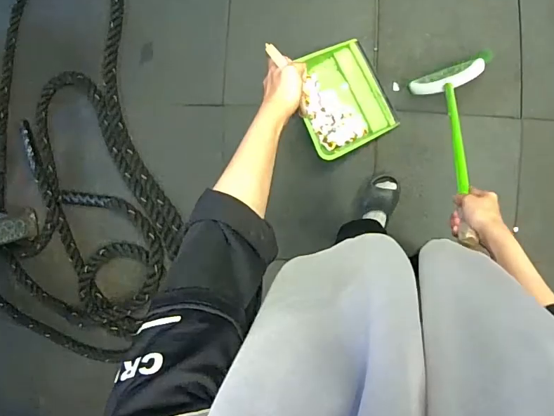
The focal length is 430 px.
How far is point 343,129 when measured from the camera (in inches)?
51.22

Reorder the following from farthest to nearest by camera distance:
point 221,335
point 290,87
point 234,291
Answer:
point 290,87, point 234,291, point 221,335

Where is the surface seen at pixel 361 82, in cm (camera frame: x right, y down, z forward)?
(25.9, -38.4, 127.8)

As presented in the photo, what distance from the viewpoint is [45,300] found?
59.23 inches

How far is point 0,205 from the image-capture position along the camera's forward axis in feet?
4.821

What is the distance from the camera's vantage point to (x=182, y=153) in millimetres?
1387

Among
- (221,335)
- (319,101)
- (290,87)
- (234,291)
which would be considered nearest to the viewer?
(221,335)

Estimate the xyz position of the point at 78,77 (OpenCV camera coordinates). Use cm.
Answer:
(-72.3, -43.9, 138.4)

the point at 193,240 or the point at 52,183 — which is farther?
the point at 52,183

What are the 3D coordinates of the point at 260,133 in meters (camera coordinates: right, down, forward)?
(-0.019, -0.084, 0.491)

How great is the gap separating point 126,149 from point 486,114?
1186 mm

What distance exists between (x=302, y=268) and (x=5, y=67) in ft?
5.185

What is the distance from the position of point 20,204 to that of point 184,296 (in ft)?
4.680

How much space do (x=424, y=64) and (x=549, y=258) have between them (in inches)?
31.05

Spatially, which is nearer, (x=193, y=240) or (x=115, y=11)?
(x=193, y=240)

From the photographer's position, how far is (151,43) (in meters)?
1.353

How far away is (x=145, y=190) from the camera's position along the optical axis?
4.564 feet

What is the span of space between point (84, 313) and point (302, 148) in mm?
1000

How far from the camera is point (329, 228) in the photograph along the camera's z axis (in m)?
1.299

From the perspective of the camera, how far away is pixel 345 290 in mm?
385

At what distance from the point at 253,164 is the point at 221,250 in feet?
0.416

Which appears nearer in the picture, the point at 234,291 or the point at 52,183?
the point at 234,291

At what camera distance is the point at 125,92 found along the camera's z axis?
1378 millimetres
